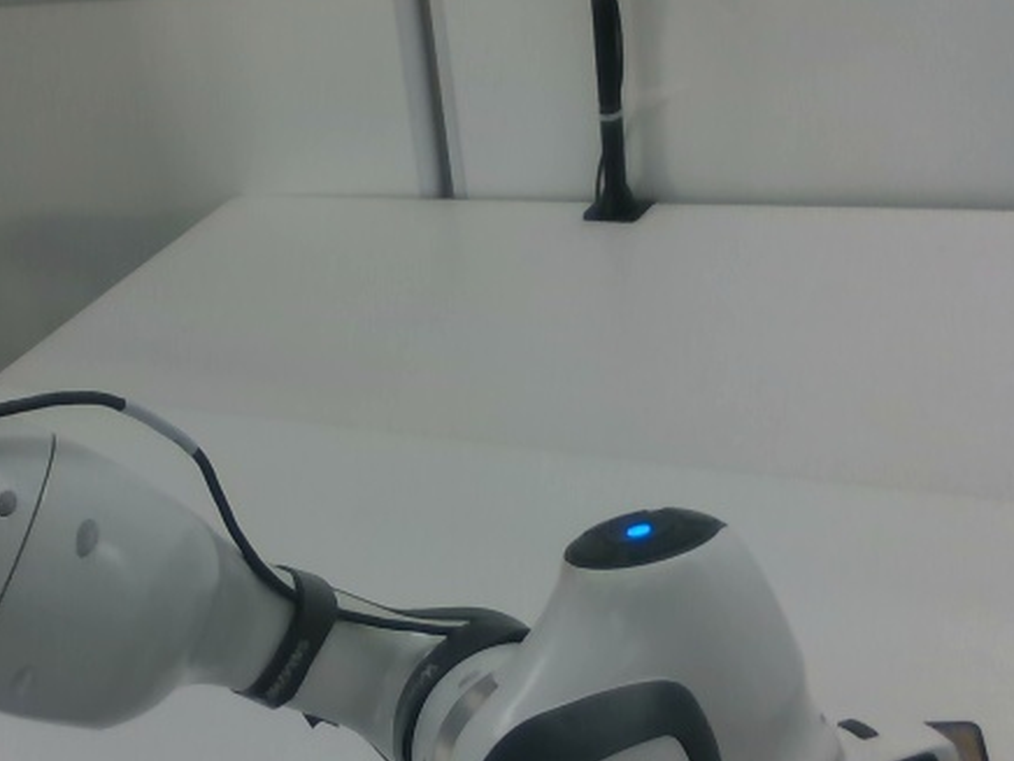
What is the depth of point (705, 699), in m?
0.60
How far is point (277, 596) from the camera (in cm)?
65.0
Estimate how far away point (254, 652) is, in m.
0.65
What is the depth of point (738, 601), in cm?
59.7
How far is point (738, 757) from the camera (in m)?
0.61
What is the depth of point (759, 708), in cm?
60.4
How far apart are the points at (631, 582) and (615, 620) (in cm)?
1.7
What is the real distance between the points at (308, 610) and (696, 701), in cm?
17.9
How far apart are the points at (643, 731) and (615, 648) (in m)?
0.04
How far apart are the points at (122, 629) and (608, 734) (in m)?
0.21
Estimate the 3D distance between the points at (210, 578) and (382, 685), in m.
0.16
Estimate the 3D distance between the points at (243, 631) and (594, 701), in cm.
16.0
